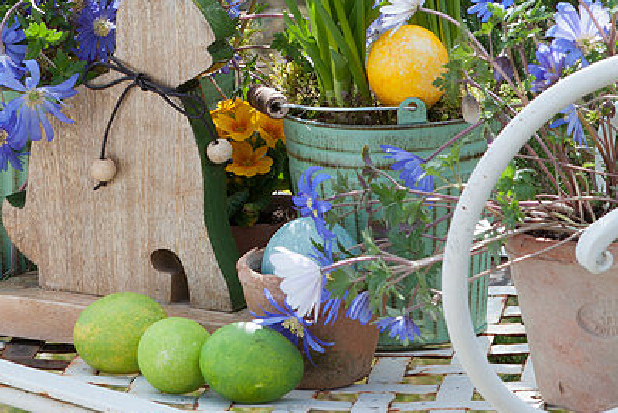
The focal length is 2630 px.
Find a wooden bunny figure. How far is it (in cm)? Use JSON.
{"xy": [136, 126], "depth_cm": 142.6}
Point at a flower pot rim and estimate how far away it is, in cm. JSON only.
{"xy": [566, 238], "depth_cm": 132.3}
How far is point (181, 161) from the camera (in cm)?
141.7
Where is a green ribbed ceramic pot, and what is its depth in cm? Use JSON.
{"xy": [349, 170], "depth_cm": 139.1}
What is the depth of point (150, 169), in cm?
142.5
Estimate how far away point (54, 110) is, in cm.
142.1
